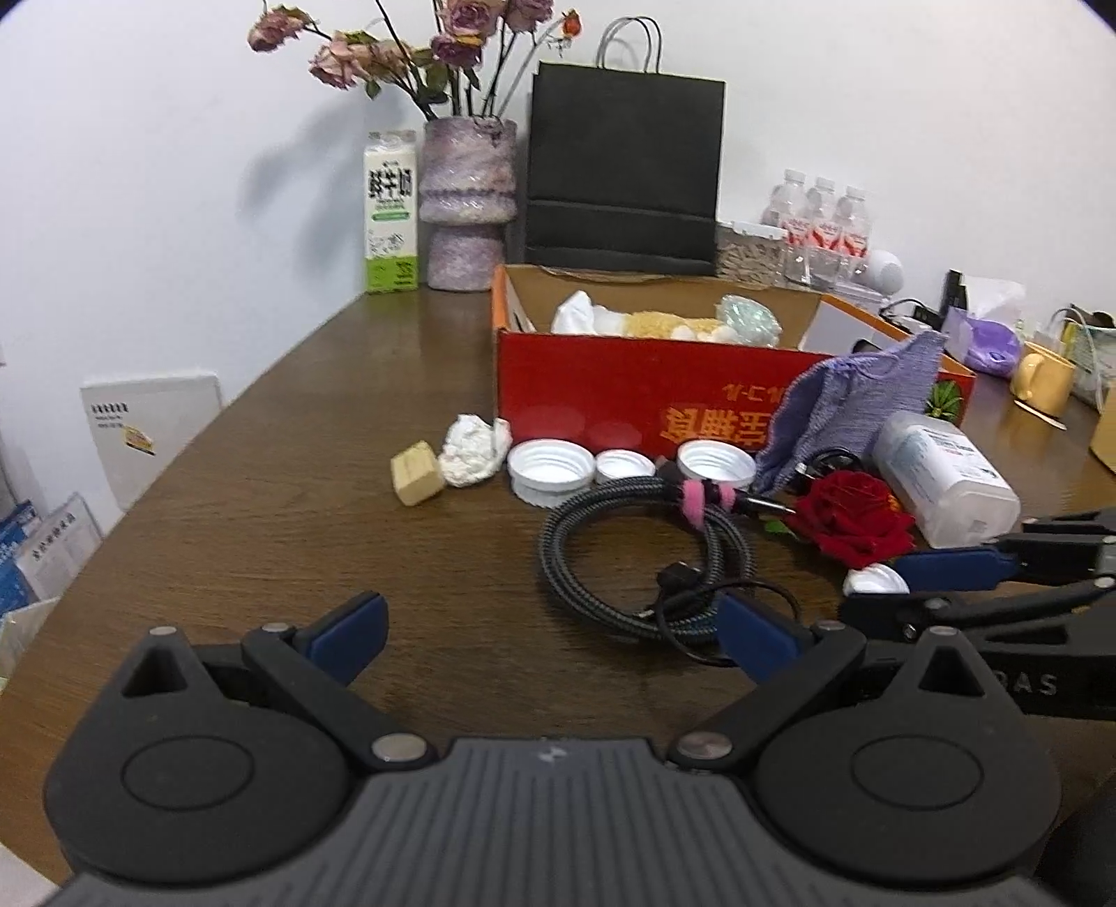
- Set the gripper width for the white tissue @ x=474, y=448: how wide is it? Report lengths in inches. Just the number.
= 1.2
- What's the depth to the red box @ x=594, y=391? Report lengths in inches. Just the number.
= 10.1
